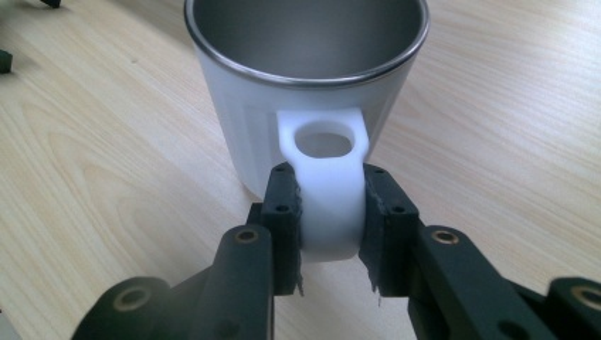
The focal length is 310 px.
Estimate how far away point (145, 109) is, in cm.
22.1
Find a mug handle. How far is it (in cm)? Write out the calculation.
Position in the image: (335, 165)
Edges: (322, 110), (328, 259)
Size in pixels = √((328 − 322)² + (259 − 110)²) = 149 px
Physical size ≈ 4.5 cm
Depth = focal length × physical size / size in pixels = 310 × 4.5 / 149 = 9.4 cm
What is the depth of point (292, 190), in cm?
8.3
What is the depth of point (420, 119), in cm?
21.3
